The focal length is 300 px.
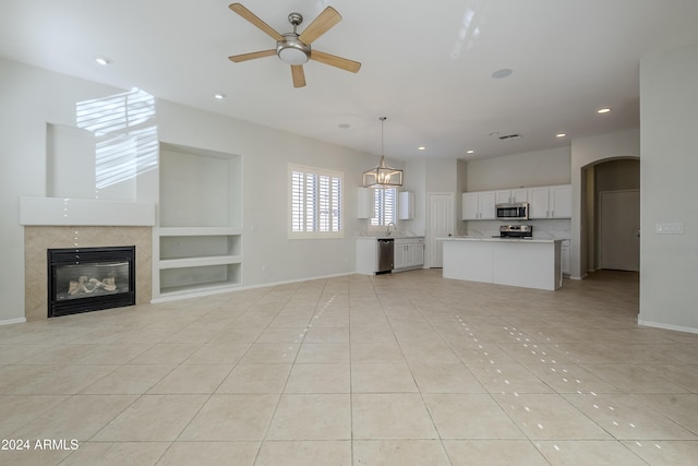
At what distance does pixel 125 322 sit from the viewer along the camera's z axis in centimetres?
370

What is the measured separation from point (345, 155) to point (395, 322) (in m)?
5.00

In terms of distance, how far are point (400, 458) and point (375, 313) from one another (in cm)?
259

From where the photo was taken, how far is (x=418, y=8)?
2752 mm

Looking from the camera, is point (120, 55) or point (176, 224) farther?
point (176, 224)

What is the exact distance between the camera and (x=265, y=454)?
1.49 meters

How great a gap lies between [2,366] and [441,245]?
8497 millimetres

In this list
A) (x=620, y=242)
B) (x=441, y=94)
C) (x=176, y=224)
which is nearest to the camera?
(x=441, y=94)

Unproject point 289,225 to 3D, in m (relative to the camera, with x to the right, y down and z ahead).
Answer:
(-1.28, -0.16, 6.43)

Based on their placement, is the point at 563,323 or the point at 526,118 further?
the point at 526,118

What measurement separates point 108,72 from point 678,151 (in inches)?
278

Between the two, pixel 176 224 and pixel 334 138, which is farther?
pixel 334 138

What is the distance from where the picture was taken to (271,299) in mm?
4871

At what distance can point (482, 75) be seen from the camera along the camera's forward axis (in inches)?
157

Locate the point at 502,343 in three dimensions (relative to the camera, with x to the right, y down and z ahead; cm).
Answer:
(152, 109, 297)

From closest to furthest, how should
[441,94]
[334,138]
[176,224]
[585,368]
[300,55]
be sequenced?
[585,368], [300,55], [441,94], [176,224], [334,138]

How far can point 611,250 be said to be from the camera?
854 centimetres

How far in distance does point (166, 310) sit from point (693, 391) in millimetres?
5456

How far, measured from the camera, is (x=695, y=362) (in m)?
2.55

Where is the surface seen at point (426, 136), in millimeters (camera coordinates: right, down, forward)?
(1745, -2147, 6684)

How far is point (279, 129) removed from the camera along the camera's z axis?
6223mm

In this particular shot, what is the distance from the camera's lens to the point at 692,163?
3.33m

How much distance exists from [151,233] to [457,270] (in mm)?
6093
